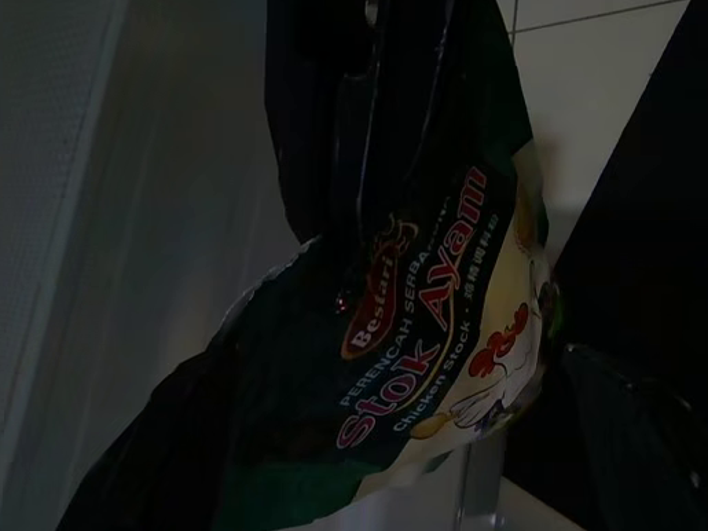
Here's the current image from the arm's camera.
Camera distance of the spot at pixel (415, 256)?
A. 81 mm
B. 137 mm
B. 137 mm
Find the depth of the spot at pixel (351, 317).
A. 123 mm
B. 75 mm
A. 123 mm
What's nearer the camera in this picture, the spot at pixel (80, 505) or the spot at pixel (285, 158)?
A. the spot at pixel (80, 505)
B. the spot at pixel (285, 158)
A. the spot at pixel (80, 505)
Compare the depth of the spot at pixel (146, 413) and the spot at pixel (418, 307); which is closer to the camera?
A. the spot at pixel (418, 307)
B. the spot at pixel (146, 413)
B. the spot at pixel (146, 413)
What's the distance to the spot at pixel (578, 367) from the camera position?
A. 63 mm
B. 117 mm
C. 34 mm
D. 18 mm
B. 117 mm
